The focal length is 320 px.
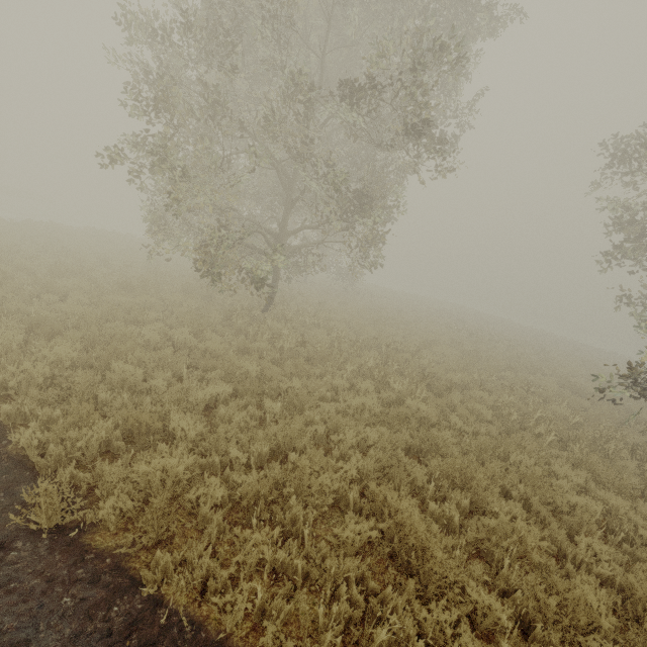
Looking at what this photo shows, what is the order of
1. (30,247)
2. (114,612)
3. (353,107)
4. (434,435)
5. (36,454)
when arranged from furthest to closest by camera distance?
(30,247), (353,107), (434,435), (36,454), (114,612)

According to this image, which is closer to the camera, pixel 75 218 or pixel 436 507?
pixel 436 507

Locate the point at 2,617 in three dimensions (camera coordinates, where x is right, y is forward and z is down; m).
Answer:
(-2.76, 2.78, 2.52)

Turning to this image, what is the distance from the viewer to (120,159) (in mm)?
9141

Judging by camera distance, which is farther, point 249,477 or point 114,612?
point 249,477

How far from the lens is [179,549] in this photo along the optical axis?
12.0ft

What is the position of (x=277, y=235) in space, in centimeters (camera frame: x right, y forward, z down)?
(-196, 1377, -376)

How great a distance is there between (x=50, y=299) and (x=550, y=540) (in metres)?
12.8

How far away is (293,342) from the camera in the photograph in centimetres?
978

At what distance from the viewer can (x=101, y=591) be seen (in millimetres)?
3109

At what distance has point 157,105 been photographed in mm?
8422

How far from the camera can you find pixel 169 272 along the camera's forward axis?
15867 millimetres

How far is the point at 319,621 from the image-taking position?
3.12 meters

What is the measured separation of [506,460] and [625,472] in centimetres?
296

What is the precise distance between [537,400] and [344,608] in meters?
9.65

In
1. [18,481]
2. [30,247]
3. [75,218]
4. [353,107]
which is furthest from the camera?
[75,218]

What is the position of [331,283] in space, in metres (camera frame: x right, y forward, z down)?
(0.69, 29.58, -3.65)

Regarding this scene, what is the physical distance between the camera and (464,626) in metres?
3.43

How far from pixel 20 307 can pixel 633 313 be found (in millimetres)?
19483

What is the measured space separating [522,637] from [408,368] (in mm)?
7624

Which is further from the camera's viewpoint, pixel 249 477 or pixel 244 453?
pixel 244 453
